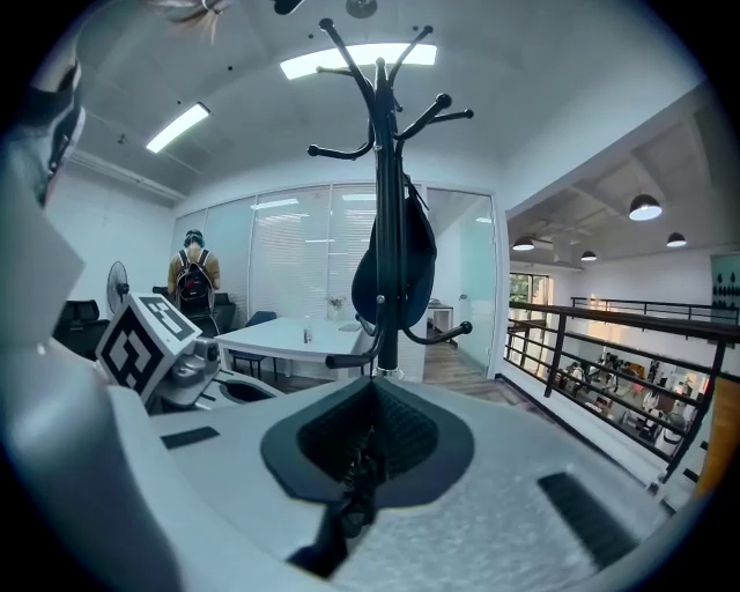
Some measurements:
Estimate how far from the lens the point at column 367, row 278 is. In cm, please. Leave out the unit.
30

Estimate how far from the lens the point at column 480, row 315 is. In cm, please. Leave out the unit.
221

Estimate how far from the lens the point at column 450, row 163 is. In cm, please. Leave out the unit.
185

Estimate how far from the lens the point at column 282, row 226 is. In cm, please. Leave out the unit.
195

